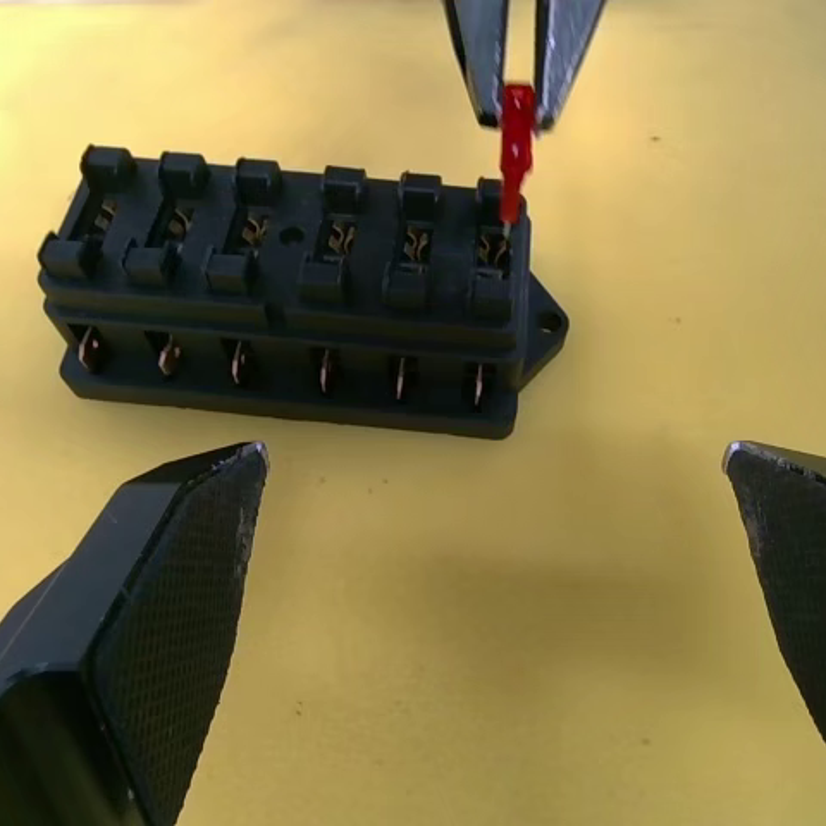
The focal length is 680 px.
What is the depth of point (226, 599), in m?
0.085
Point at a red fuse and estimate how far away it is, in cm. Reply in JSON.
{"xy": [517, 150], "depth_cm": 11.1}
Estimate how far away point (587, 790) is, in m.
0.115
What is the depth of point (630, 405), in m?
0.153
